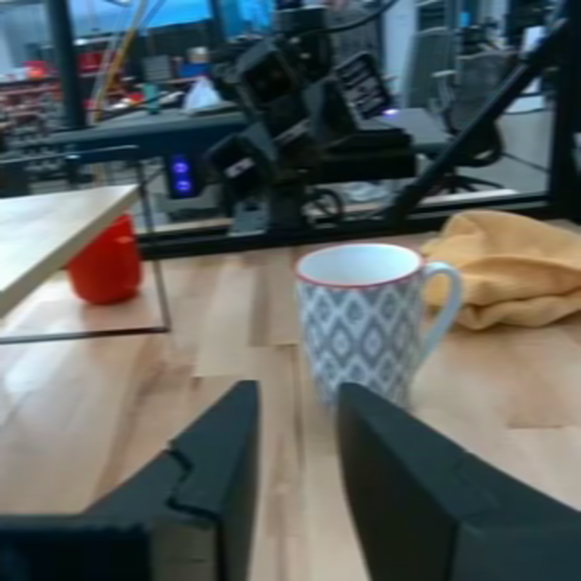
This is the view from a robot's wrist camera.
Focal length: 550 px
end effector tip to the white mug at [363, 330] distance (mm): 218
